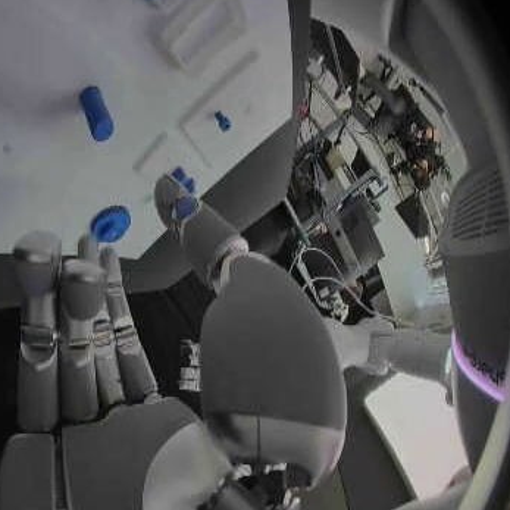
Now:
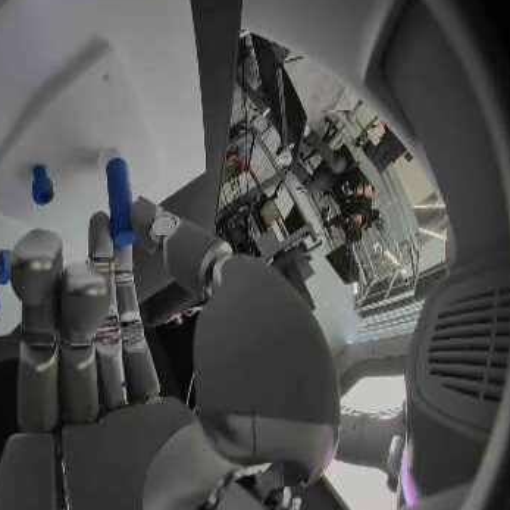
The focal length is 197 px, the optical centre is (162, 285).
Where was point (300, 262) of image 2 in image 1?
[368, 208]
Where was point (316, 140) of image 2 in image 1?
[373, 81]
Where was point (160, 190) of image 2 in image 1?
[265, 131]
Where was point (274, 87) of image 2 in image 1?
[324, 34]
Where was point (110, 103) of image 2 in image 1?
[254, 80]
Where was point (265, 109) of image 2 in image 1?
[319, 56]
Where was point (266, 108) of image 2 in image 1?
[320, 54]
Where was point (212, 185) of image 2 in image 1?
[293, 129]
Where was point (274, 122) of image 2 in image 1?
[328, 67]
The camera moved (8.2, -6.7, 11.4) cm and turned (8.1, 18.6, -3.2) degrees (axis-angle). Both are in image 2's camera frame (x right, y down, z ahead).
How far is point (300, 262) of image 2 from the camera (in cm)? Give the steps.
In image 1: (368, 208)
Lens distortion: too large to triangulate
Depth ≈ 120.4 cm
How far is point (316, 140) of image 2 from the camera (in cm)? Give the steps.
In image 1: (373, 81)
Lens distortion: too large to triangulate
Depth ≈ 151.8 cm
